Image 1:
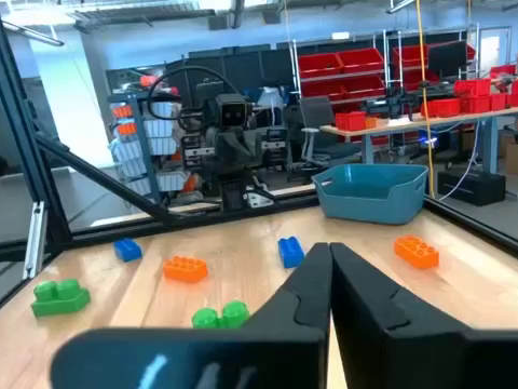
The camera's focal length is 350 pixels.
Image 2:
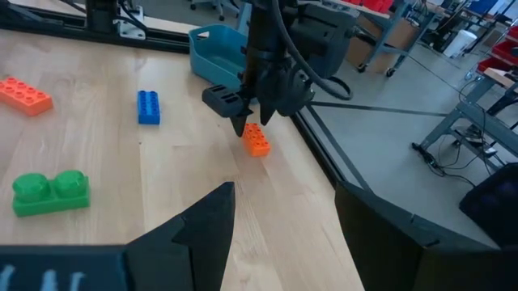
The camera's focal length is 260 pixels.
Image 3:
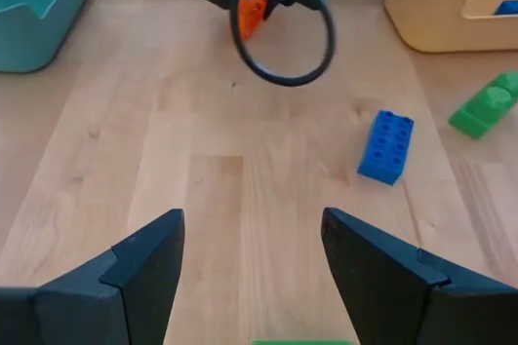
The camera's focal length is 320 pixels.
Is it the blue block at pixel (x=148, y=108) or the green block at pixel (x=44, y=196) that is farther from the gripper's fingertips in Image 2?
the blue block
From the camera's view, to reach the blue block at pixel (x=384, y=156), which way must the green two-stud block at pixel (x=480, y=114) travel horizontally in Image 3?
left
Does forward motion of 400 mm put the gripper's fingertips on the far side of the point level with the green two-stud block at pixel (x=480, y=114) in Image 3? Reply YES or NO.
YES
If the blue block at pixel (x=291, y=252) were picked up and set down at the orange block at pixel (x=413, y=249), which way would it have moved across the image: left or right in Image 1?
right
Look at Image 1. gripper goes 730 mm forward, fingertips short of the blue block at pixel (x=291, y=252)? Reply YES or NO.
NO
